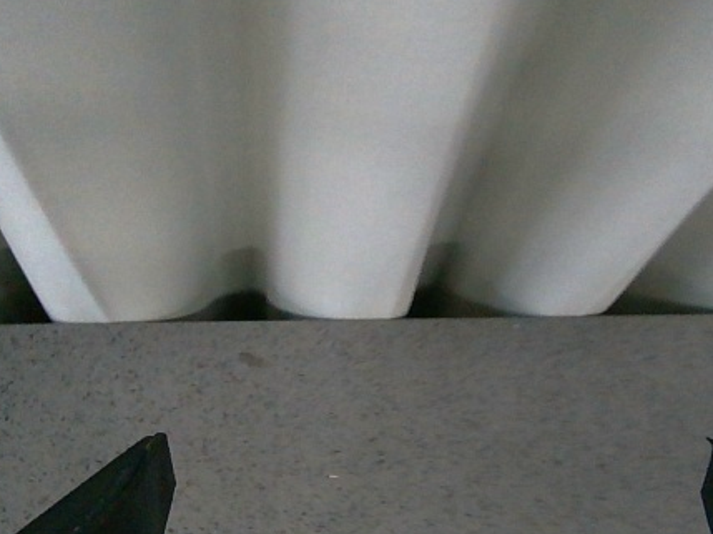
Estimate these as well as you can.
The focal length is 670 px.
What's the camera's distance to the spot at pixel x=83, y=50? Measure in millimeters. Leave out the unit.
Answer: 244
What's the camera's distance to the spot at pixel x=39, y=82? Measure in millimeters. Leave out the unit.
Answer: 247
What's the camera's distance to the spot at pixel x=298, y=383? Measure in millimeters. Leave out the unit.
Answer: 399
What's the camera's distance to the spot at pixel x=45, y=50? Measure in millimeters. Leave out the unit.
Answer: 238
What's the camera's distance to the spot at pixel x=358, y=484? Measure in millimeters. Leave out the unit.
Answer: 367
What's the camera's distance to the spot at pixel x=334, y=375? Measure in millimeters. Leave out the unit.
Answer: 405
